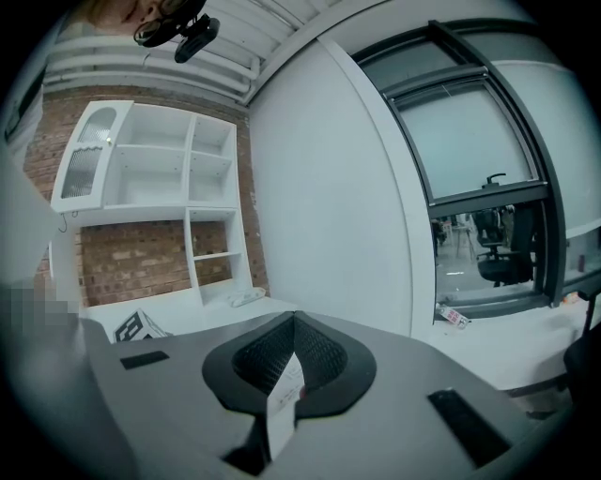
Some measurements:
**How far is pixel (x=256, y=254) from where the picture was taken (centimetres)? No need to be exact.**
112 centimetres

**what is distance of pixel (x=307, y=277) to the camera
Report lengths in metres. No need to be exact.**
0.86 metres

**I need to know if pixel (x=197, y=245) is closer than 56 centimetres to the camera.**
no

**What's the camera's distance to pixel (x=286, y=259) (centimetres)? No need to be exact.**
97 centimetres

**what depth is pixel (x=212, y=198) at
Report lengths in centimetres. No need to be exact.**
84 centimetres

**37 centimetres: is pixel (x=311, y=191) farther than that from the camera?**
yes

